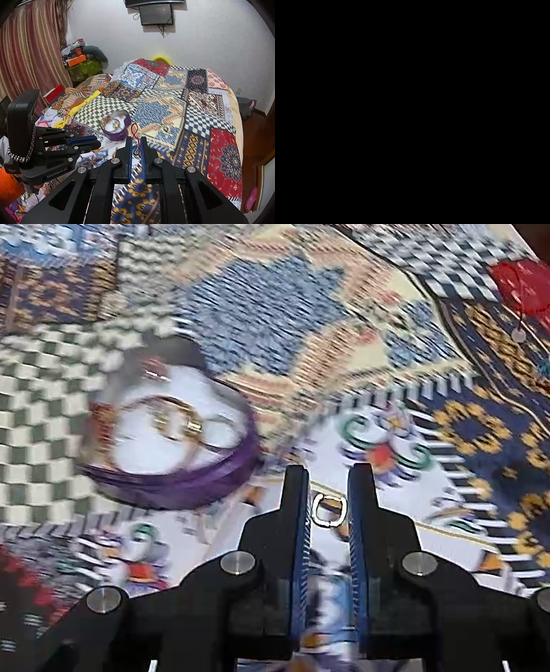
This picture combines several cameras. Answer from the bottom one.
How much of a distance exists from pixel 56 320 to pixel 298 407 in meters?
0.24

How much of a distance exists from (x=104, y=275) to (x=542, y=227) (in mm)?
2039

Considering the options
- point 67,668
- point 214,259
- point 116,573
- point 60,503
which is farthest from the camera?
point 214,259

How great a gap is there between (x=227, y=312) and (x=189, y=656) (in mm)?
274

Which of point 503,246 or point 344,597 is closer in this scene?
point 344,597

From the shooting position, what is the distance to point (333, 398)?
0.762 ft

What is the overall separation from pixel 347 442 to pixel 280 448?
0.142ft

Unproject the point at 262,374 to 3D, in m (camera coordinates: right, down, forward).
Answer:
(-0.008, -0.047, 0.279)

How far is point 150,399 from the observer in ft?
0.82

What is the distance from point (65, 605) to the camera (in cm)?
19.9

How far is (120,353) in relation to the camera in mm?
294

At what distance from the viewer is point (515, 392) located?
242 mm

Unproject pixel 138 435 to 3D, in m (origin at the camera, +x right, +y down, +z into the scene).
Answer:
(-0.077, -0.005, 0.239)

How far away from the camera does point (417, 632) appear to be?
71 millimetres

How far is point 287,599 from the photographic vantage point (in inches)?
3.19

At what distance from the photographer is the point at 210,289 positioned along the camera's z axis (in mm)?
318

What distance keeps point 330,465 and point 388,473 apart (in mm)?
27

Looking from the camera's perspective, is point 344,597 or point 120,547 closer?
point 344,597

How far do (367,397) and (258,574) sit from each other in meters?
0.16

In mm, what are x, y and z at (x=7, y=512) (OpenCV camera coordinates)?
(-163, 46, 229)

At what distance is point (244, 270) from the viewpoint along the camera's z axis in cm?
33.8

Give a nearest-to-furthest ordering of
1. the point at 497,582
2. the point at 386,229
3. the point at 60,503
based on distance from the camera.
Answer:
the point at 497,582 → the point at 60,503 → the point at 386,229

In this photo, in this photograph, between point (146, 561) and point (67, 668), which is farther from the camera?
point (146, 561)
